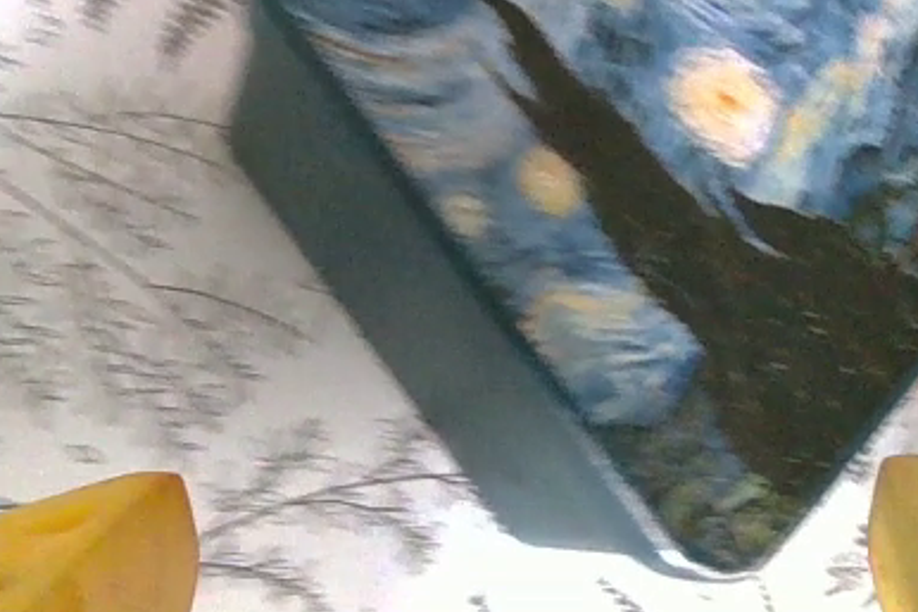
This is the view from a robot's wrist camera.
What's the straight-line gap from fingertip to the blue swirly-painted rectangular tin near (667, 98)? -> Measured at the fingertips, my distance to the blue swirly-painted rectangular tin near (667, 98) is 8.8 centimetres.
